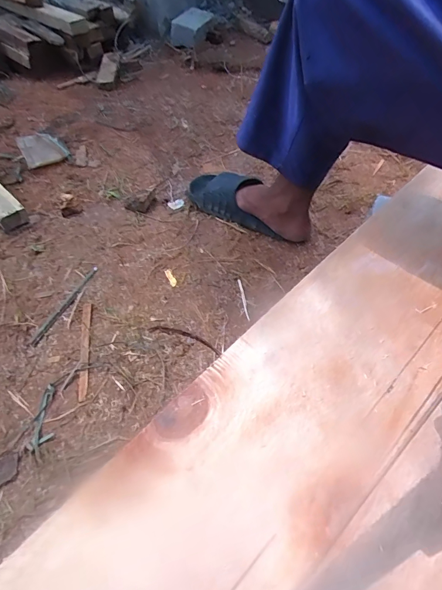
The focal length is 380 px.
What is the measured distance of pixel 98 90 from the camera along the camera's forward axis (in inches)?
50.25

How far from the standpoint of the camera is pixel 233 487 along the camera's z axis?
1.097 feet

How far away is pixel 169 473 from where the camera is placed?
342 millimetres

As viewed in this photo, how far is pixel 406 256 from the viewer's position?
0.486 metres

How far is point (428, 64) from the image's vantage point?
41.3 centimetres

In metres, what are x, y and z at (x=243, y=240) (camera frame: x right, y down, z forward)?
(0.048, -0.115, 0.810)

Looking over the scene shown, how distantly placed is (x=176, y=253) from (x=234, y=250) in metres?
0.121

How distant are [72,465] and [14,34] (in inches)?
58.53

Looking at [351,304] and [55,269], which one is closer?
[351,304]

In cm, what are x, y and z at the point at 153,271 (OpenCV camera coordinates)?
(-13.6, -4.8, 77.1)

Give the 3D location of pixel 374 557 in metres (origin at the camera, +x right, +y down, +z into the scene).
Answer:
(0.120, 0.205, 0.299)

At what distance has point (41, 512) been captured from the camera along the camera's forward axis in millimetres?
510

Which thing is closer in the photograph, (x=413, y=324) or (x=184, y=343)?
(x=413, y=324)

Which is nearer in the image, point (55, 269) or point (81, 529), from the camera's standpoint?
point (81, 529)

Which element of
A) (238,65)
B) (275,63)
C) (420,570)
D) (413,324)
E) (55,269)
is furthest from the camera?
(238,65)

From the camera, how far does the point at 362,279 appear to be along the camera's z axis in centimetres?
46.7

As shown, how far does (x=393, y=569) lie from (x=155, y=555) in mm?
186

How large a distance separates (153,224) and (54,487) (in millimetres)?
553

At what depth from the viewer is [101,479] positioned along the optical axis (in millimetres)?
344

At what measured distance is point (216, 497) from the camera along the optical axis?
1.083 ft

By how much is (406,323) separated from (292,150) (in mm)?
324

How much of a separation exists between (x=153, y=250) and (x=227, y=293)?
0.204 m

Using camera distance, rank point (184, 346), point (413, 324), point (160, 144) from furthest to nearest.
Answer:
point (160, 144), point (184, 346), point (413, 324)
